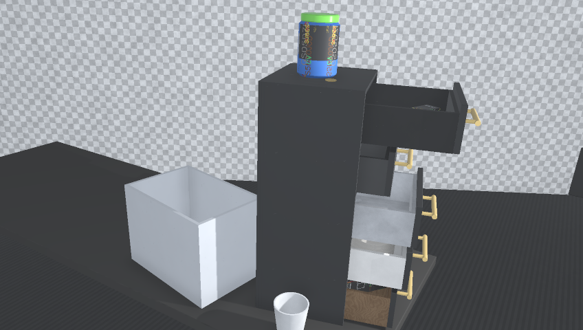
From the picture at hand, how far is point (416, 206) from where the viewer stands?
915 millimetres

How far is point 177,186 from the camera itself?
1304mm

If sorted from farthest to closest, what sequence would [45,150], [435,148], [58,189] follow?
1. [45,150]
2. [58,189]
3. [435,148]

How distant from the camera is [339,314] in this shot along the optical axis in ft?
3.396

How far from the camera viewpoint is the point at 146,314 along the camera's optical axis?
2.239 metres

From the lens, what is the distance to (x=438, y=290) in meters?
2.509

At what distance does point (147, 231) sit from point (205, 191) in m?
0.197

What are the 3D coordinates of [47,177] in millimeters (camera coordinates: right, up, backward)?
(-920, -45, -1748)

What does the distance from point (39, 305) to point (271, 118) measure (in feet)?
6.451

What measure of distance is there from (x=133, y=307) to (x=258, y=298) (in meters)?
1.446

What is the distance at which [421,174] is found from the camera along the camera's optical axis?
3.527 feet

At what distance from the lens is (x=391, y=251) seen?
1.087 meters

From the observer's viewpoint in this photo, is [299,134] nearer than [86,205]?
Yes

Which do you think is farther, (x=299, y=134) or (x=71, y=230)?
(x=71, y=230)

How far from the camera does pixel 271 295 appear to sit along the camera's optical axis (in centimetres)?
106.7

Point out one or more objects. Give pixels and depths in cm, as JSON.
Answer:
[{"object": "jar", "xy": [318, 45], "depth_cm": 91.9}]

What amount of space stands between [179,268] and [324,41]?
0.619m

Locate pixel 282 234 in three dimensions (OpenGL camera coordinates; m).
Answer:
(-0.019, -0.151, -1.002)
